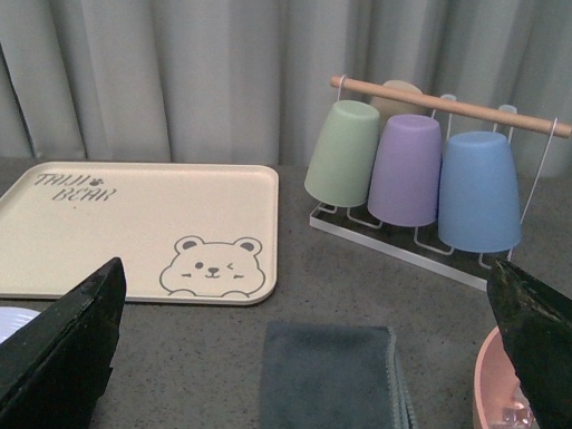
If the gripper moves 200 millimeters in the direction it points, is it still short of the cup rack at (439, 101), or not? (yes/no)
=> yes
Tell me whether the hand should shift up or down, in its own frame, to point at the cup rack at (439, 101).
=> down
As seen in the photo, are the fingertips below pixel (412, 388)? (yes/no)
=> no
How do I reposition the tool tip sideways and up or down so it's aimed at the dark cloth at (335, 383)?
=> right: 53 millimeters, down: 272 millimeters
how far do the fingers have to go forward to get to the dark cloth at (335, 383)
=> 156 millimeters
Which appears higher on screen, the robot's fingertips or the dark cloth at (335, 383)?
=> the robot's fingertips
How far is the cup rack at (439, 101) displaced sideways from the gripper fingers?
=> right: 186 millimeters
